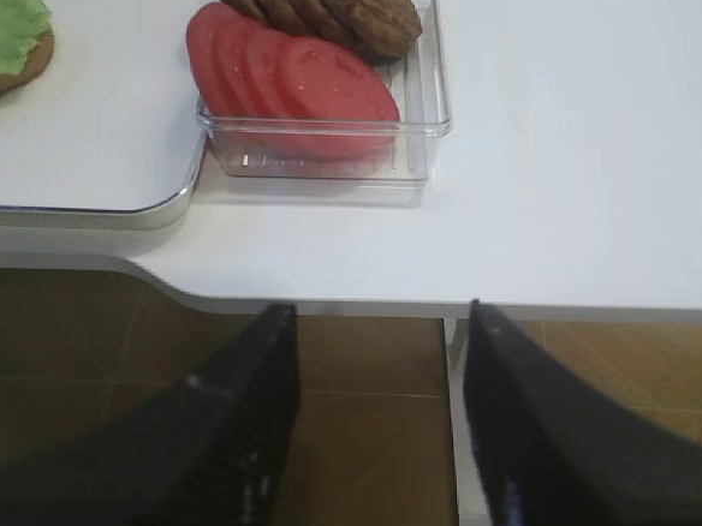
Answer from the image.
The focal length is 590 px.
Gripper needs to go left or right to reach the lettuce?

Left.

camera image wise should i go up or down to be aiming at the lettuce

Up.

How much approach distance remains between the fingertips and the lettuce? Roughly is fine.

12 inches.

